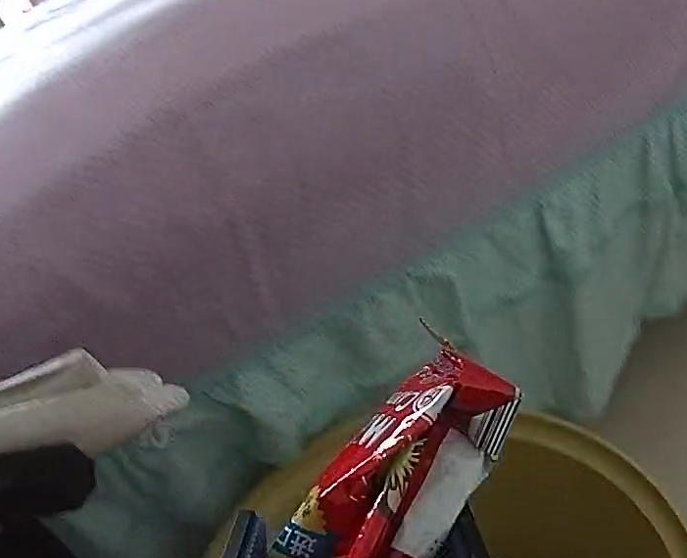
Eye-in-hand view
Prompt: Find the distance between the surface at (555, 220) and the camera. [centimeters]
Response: 38.0 centimeters

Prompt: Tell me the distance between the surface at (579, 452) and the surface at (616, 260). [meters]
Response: 0.183 meters

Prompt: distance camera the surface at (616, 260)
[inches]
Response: 17.3 inches

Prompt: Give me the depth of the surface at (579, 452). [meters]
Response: 0.320 meters

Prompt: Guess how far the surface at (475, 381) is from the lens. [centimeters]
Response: 11.5 centimeters

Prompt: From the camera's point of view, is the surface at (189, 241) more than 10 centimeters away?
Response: Yes

